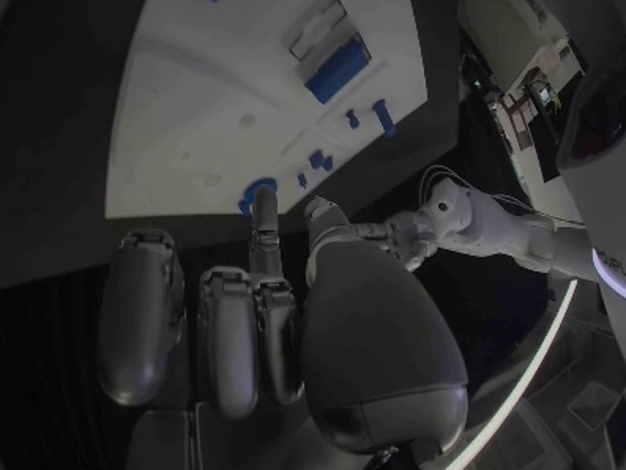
From this photo, how wide is the block @ (338, 68), in centimetres? Tell me briefly. Answer: Approximately 2.5 centimeters.
In this picture, how far from the camera is the block @ (338, 68), in centimetres? Answer in a sentence. Answer: I'd say 17.4 centimeters.
How far away does the board @ (215, 96) sit from the point where this was shot, in centimetres? Tell me briefly. Answer: 17.9 centimeters or so.
Please compute the straight-line distance between the block @ (338, 68) and the board @ (215, 96). Measure in centimetres. Tell me briefly. Answer: approx 12.3 centimeters
